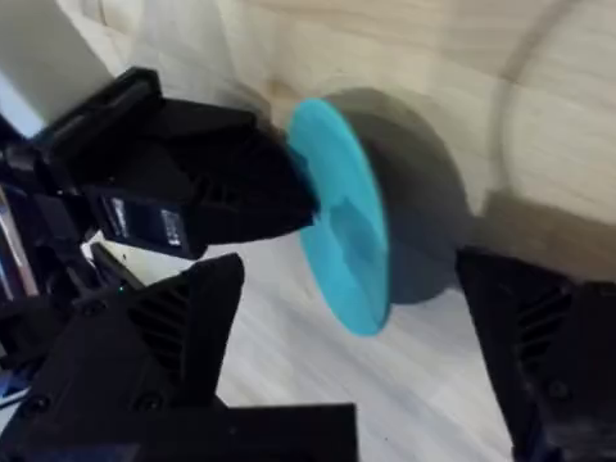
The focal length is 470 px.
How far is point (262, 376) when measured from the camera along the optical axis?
1.371 ft

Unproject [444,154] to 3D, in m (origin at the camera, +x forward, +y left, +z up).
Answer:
(0.196, -0.059, 0.033)

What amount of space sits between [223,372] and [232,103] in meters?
0.293

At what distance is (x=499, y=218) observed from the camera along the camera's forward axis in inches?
7.40

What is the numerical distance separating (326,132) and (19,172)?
0.143 m

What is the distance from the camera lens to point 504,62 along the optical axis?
0.163m

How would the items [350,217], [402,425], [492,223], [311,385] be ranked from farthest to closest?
[311,385] → [402,425] → [350,217] → [492,223]

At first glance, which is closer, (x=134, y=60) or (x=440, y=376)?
(x=440, y=376)

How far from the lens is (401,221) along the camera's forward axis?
22.9 centimetres

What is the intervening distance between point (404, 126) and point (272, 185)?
0.255 feet

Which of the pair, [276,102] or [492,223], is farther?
[276,102]

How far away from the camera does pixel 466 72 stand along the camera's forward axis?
6.90 inches

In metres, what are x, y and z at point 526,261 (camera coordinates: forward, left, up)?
(0.185, -0.089, -0.012)

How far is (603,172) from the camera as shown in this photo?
15.2cm

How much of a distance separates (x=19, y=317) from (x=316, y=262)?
383 mm

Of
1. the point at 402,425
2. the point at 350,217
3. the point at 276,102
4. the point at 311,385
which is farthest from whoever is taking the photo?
the point at 311,385

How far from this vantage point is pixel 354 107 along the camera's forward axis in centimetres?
22.4

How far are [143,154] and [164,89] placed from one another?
13.4cm

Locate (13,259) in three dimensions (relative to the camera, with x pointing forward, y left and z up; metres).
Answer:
(1.183, 0.701, -0.068)

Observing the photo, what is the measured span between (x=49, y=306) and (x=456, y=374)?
444 millimetres

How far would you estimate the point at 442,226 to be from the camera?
0.211 m

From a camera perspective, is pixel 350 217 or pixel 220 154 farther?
pixel 220 154

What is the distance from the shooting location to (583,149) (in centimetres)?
15.4
